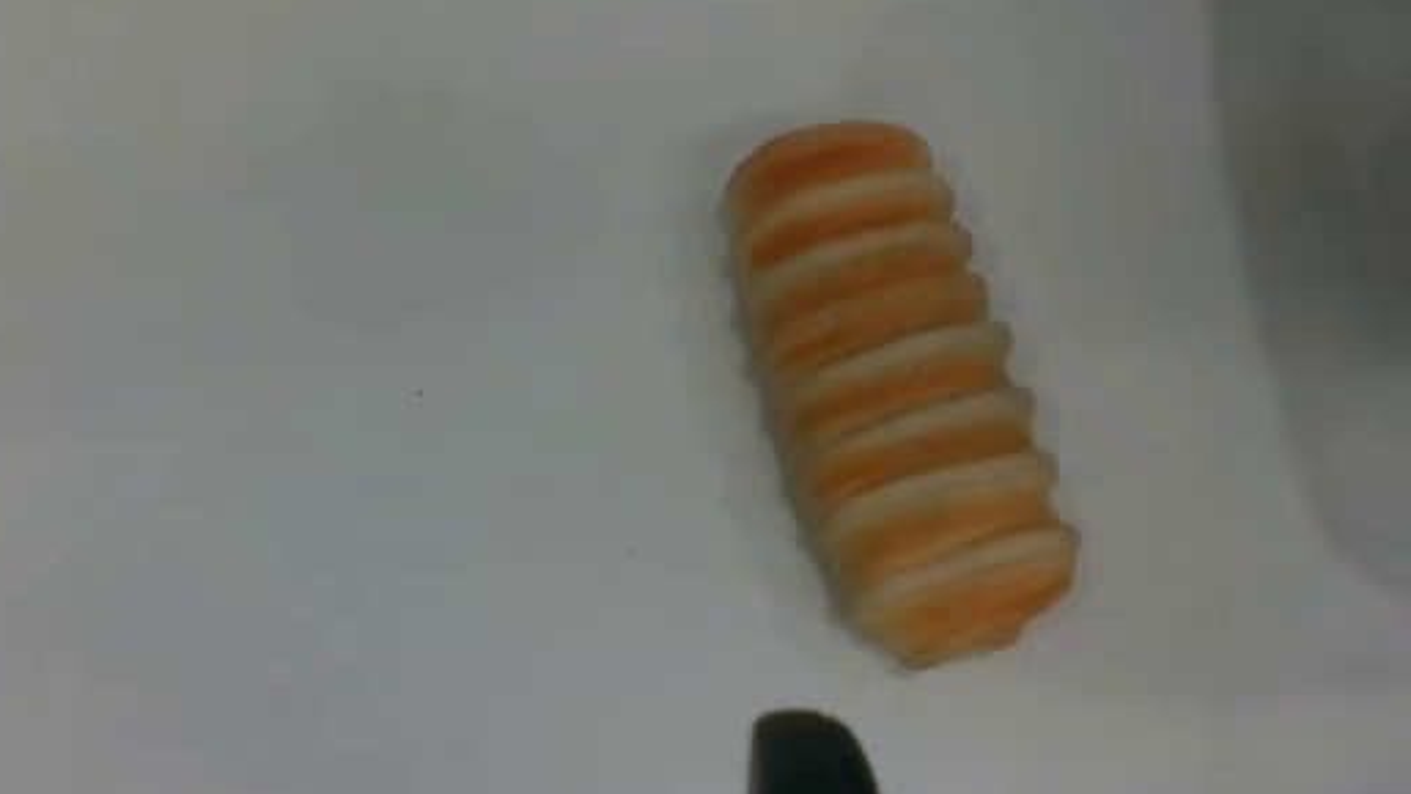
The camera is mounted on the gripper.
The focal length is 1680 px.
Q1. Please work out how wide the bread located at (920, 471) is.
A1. Somewhere near 6.0 cm.

